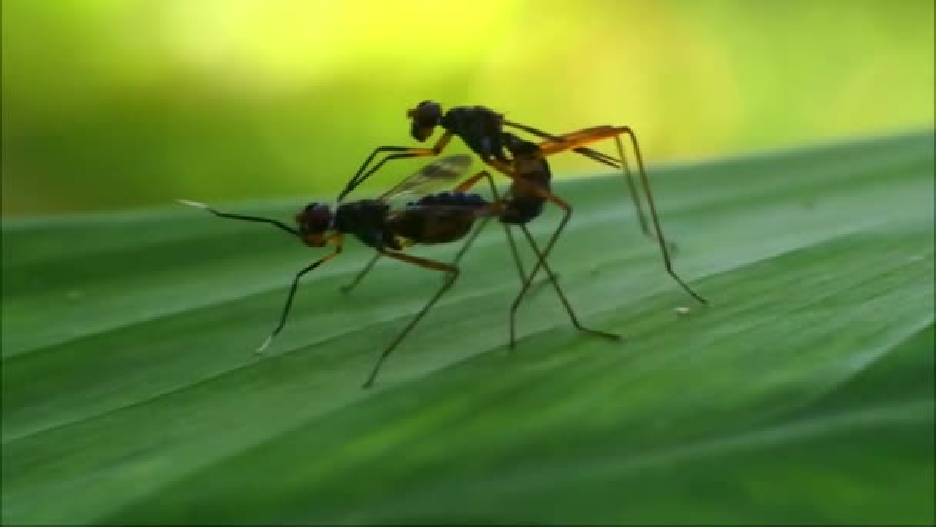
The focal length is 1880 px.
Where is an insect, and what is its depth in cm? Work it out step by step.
Pixel: (397, 233)
Edges: (182, 202), (530, 239)
Size in the image = sqrt((530 - 182)^2 + (239 - 202)^2) = 350 px
Actual size: about 1.1 cm
Distance = focal length * actual size / size in the image = 1880 * 1.1 / 350 = 5.9 cm
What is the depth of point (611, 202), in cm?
7.5
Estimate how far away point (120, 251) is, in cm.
6.7
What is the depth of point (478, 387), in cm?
4.9
